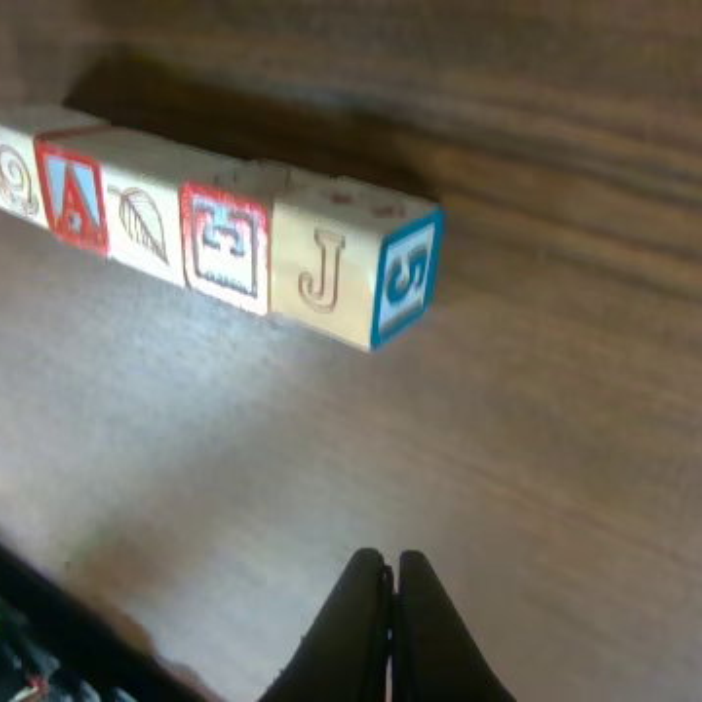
Question: How wide is the beige cube near <355, 252> from the gripper's point of view?
(1) 8.7 centimetres
(2) 4.2 centimetres
(3) 1.0 centimetres
(4) 2.0 centimetres
Answer: 2

